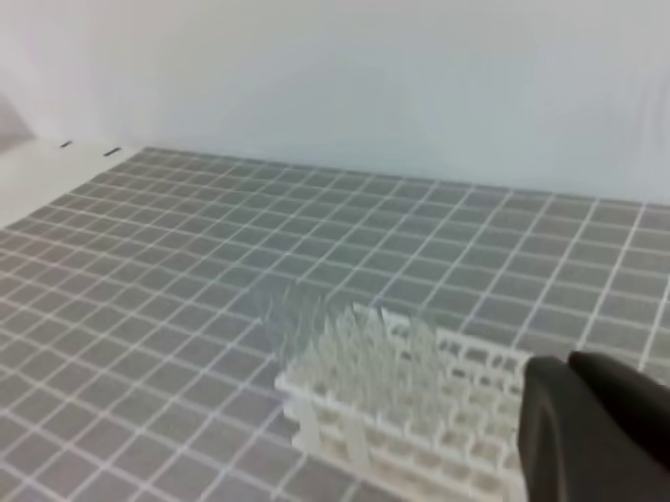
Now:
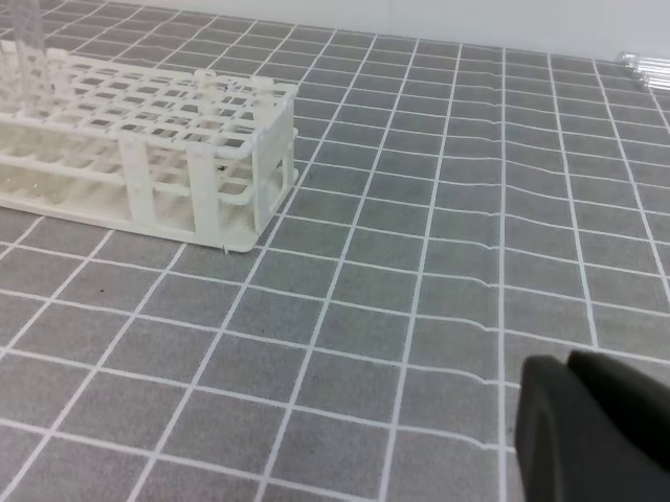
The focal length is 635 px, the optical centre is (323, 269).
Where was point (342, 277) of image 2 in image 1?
out of view
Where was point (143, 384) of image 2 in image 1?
out of view
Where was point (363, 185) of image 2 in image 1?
out of view
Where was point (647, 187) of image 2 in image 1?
out of view
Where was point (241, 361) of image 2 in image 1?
out of view
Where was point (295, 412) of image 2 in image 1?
out of view
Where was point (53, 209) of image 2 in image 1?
out of view
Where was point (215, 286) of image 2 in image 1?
out of view
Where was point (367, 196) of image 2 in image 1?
out of view
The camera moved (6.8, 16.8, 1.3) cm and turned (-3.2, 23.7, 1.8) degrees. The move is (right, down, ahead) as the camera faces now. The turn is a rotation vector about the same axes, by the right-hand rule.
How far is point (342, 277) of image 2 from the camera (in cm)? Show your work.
Match in image 1: out of view, so can't triangulate
Estimated depth ≈ 36.9 cm
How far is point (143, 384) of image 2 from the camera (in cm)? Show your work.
Match in image 1: out of view, so can't triangulate
Estimated depth ≈ 29.7 cm
